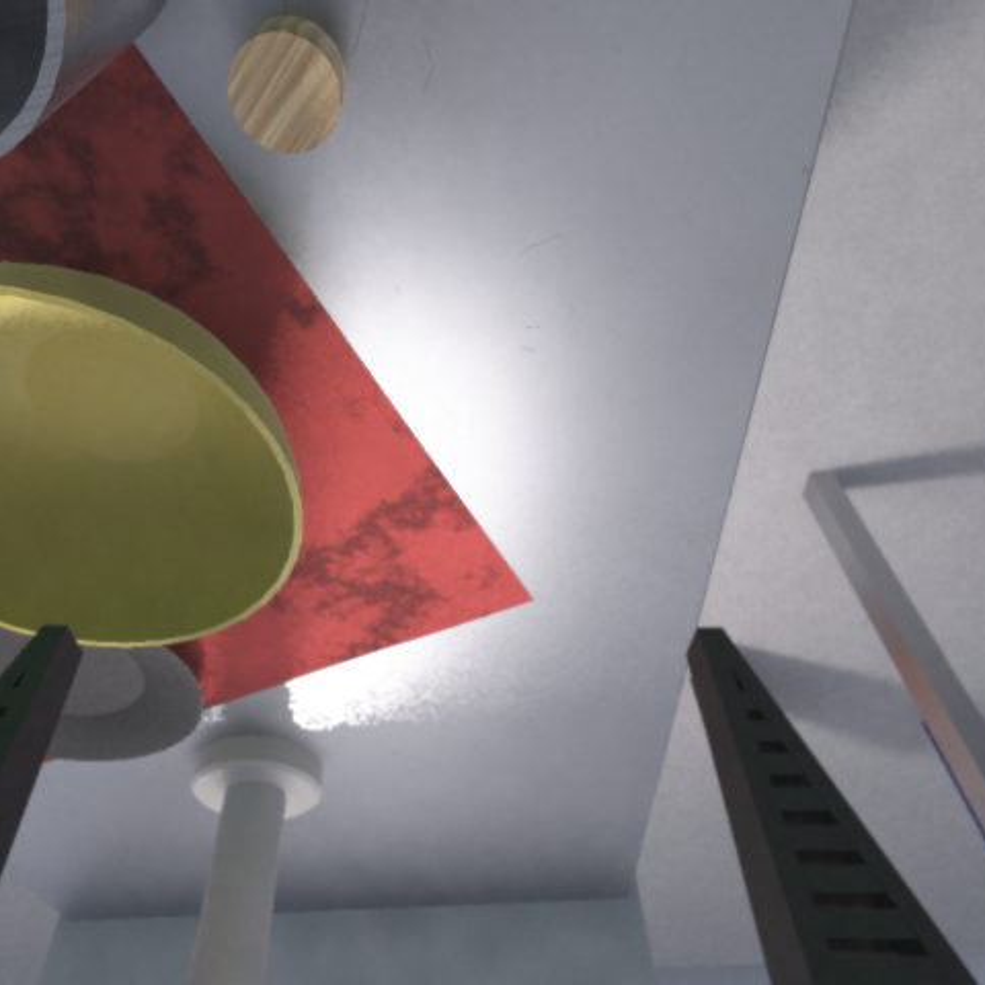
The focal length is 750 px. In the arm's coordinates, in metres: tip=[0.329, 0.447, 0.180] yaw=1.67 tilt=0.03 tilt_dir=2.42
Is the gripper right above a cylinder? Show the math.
Cylinder: at (288, 85)
Spot straight below the gripper: (399, 215)
Error right in the image ≈ -0.029 m
Error up in the image ≈ 0.047 m
Image right, in the arm's axes = (cos(yaw), sin(yaw)) = (cos(1.67), sin(1.67)) = (-0.099, 0.995)
Image up, in the arm's axes = (-sin(yaw), cos(yaw)) = (-0.995, -0.099)
Move = error right × image right + error up × image up = -0.029 × (-0.099, 0.995) + 0.047 × (-0.995, -0.099) = (-0.044, -0.034) m
Target = tip + move = (0.329, 0.447) + (-0.044, -0.034) = (0.285, 0.413) m
Length of the move = √((-0.044)² + (-0.034)²) = 0.056 m
Lined up (within 0.02 m)? 0.056 ≥ 0.02, so no
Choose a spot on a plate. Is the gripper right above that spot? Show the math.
Plate: at (99, 706)
Spot straight below the gripper: (399, 215)
Error right in the image ≈ -0.202 m
Error up in the image ≈ -0.310 m
Image right, in the arm's axes = (cos(yaw), sin(yaw)) = (cos(1.67), sin(1.67)) = (-0.099, 0.995)
Image up, in the arm's axes = (-sin(yaw), cos(yaw)) = (-0.995, -0.099)
Move = error right × image right + error up × image up = -0.202 × (-0.099, 0.995) + (-0.310) × (-0.995, -0.099) = (0.328, -0.170) m
Target = tip + move = (0.329, 0.447) + (0.328, -0.170) = (0.657, 0.277) m
Length of the move = √(0.328² + (-0.170)²) = 0.369 m
Lined up (within 0.02 m)? 0.369 ≥ 0.02, so no
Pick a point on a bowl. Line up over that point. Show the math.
Bowl: at (46, 454)
Spot straight below the gripper: (399, 215)
Error right in the image ≈ -0.158 m
Error up in the image ≈ -0.100 m
Image right, in the arm's axes = (cos(yaw), sin(yaw)) = (cos(1.67), sin(1.67)) = (-0.099, 0.995)
Image up, in the arm's axes = (-sin(yaw), cos(yaw)) = (-0.995, -0.099)
Move = error right × image right + error up × image up = -0.158 × (-0.099, 0.995) + (-0.100) × (-0.995, -0.099) = (0.115, -0.147) m
Target = tip + move = (0.329, 0.447) + (0.115, -0.147) = (0.444, 0.300) m
Length of the move = √(0.115² + (-0.147)²) = 0.187 m
Lined up already (within 0.02 m)? 0.187 ≥ 0.02, so no
